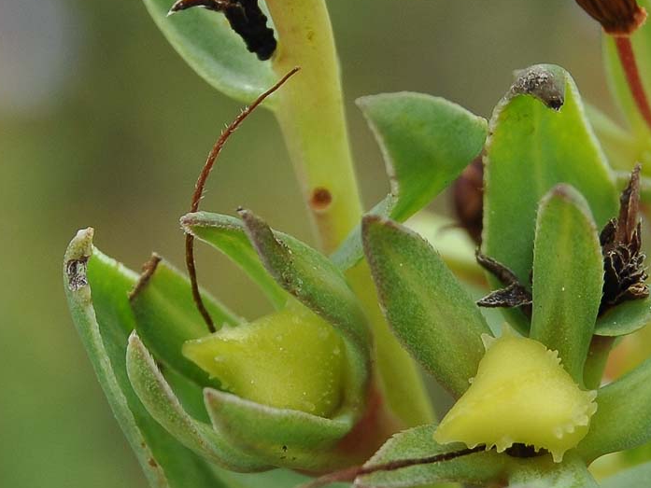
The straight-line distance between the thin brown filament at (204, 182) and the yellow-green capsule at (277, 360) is 8 mm.
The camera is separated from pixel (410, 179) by 77 mm.
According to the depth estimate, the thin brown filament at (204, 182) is 81 mm from the camera.
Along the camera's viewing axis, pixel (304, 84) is 82 mm out.
